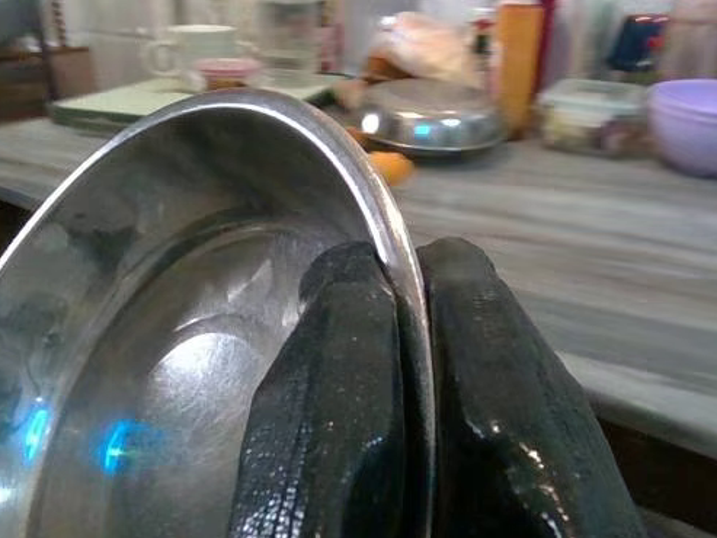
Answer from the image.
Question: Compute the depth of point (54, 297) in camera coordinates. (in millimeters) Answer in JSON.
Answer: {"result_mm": 178}

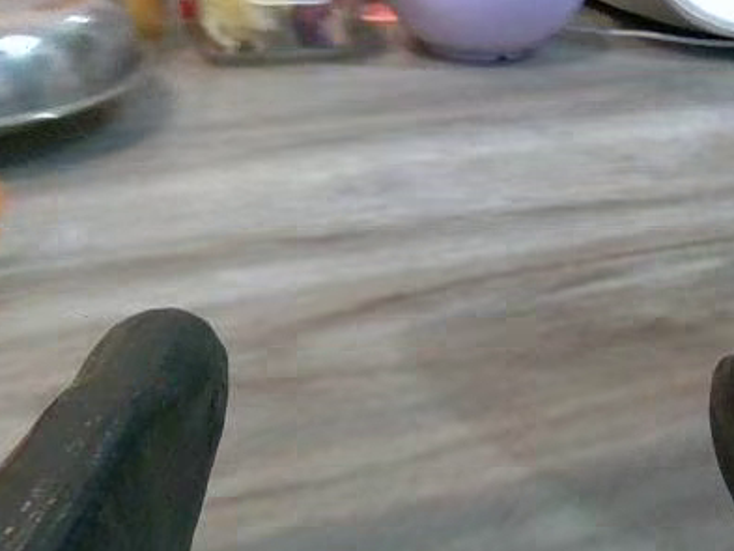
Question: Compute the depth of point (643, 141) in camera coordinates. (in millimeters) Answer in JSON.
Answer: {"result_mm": 339}

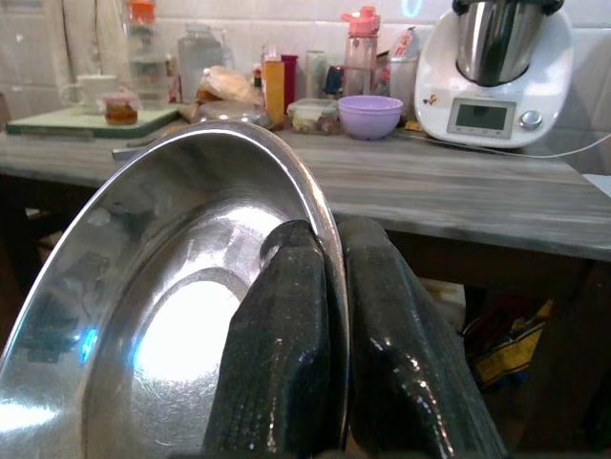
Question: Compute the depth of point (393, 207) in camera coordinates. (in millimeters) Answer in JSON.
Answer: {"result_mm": 488}

